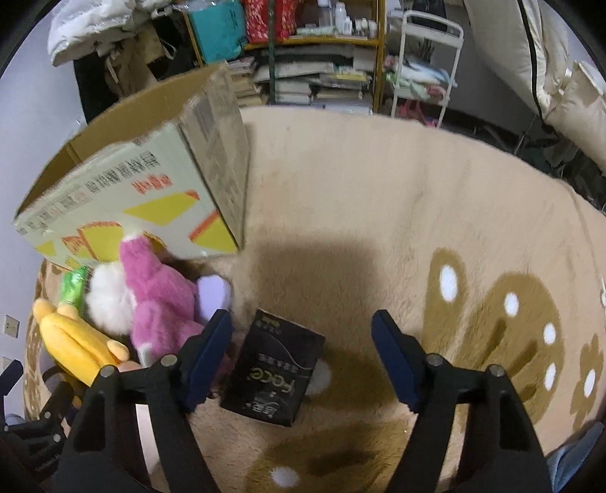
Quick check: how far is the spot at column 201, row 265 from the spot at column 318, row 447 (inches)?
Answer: About 6.5 in, straight-line.
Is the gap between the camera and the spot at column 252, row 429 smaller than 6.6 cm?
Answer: No
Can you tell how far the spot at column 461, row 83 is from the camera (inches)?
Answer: Approximately 28.7 in.
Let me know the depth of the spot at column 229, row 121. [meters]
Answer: I'd say 0.165 m.
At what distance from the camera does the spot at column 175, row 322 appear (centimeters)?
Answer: Estimated at 11.5 cm.
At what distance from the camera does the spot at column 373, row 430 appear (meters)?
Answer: The camera is 0.118 m from the spot at column 373, row 430.
